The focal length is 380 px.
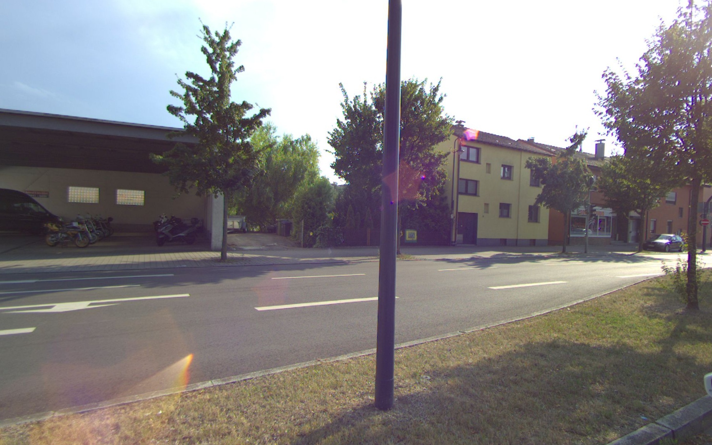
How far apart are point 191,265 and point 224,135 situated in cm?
476

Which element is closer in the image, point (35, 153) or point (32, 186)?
point (35, 153)

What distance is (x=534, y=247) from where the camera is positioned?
2524cm

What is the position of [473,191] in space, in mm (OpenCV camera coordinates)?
(8194, -2125, 26440)

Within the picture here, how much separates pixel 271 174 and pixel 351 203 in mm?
6168

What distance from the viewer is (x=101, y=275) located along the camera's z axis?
32.0 ft

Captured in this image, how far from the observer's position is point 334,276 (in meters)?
10.6

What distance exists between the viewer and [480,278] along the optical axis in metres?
10.6

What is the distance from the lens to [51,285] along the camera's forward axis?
27.0 ft

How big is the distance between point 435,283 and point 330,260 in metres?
6.33

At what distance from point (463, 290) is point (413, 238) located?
15.3 m

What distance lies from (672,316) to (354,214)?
57.3 ft

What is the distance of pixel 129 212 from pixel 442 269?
29.7m

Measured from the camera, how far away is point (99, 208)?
31.4m

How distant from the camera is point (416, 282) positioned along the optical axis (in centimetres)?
977

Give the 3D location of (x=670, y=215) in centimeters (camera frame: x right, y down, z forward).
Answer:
(3497, -78, 4190)

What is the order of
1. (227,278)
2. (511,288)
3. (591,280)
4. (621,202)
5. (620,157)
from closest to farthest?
(620,157) < (511,288) < (227,278) < (591,280) < (621,202)

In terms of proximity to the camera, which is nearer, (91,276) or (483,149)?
(91,276)

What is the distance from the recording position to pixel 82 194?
30983mm

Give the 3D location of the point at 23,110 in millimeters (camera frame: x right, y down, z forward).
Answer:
(-12055, -3905, 13773)

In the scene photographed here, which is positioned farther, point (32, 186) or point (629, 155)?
point (32, 186)

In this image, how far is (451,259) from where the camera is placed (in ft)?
53.7

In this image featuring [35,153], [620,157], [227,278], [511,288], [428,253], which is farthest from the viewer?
[35,153]
